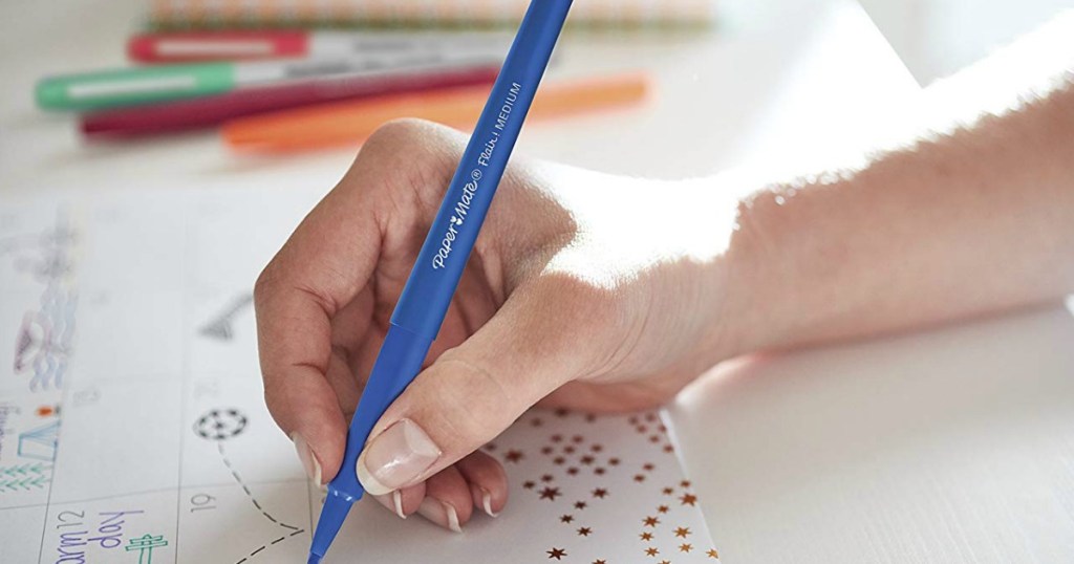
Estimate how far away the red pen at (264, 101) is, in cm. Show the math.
Edge pixels: (80, 130), (498, 67)
Real size across the line of sight ≈ 11.1 cm
Apparent size = √((498 - 80)² + (130 - 67)²) = 423 px
Focal length ≈ 2270 px
Distance = focal length × real size / apparent size = 2270 × 11.1 / 423 = 59.6 cm
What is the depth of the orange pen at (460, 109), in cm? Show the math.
Edge pixels: (222, 141), (650, 83)
Real size across the line of sight ≈ 11.1 cm
Apparent size = √((650 - 222)² + (141 - 83)²) = 432 px
Distance = focal length × real size / apparent size = 2270 × 11.1 / 432 = 58.3 cm
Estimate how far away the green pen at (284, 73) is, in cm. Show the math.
Edge pixels: (34, 102), (500, 56)
Real size across the line of sight ≈ 12.4 cm
Apparent size = √((500 - 34)² + (102 - 56)²) = 468 px
Distance = focal length × real size / apparent size = 2270 × 12.4 / 468 = 60.1 cm
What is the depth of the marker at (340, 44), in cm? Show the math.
Edge pixels: (126, 49), (509, 37)
Real size across the line of sight ≈ 10.6 cm
Apparent size = √((509 - 126)² + (49 - 37)²) = 383 px
Distance = focal length × real size / apparent size = 2270 × 10.6 / 383 = 62.8 cm
